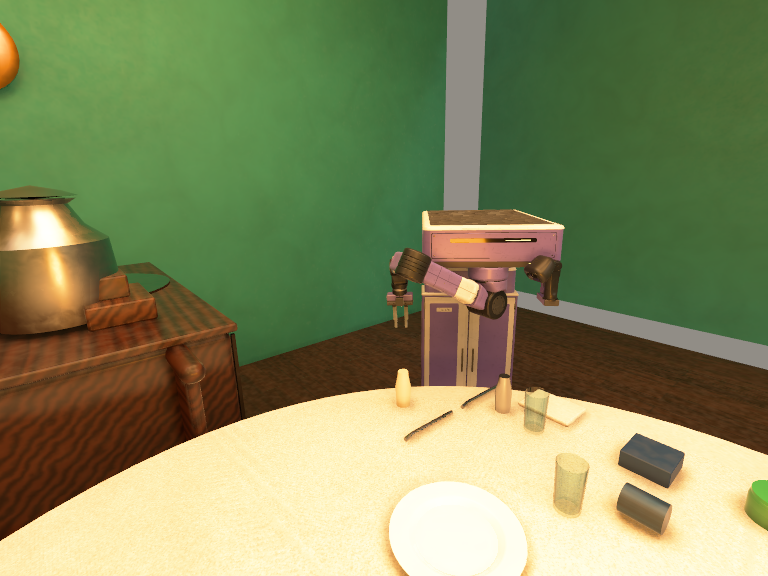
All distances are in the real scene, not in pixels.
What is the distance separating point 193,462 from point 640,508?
1157 mm

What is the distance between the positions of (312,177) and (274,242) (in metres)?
0.679

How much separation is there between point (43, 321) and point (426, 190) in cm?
370.9

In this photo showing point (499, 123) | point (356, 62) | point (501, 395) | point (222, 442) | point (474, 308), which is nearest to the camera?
point (222, 442)

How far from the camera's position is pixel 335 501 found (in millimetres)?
995

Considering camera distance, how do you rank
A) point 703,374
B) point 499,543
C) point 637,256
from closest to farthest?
1. point 499,543
2. point 703,374
3. point 637,256

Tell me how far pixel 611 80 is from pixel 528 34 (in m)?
1.232

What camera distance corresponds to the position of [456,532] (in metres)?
0.895

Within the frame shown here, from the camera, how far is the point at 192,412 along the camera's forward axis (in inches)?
51.91

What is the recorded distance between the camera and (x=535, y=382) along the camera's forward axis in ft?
10.063

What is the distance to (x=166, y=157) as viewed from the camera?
109.72 inches

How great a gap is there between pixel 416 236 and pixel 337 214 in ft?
3.611

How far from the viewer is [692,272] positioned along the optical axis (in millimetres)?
3962

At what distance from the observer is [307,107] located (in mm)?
3384

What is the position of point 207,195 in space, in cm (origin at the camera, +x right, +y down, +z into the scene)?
(-134.1, -70.3, 300.6)

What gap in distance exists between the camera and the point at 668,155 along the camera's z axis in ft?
12.916

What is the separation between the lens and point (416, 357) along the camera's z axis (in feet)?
11.614

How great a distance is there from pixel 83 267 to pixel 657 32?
5040mm

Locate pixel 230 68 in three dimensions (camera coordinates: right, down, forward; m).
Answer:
(-1.141, -1.632, 2.942)

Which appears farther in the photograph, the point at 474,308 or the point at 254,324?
the point at 254,324

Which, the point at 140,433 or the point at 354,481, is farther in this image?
the point at 140,433

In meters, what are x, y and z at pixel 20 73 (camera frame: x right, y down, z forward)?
(-2.066, -1.219, 2.250)
